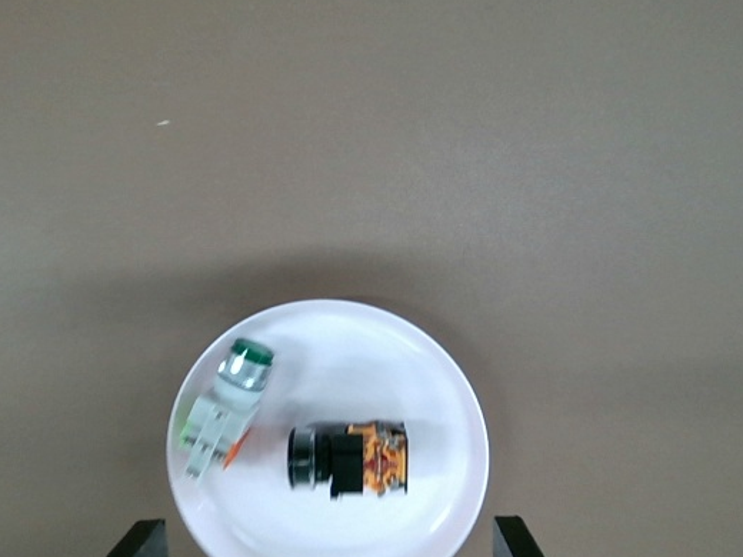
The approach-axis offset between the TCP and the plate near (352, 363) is 6.3 inches.
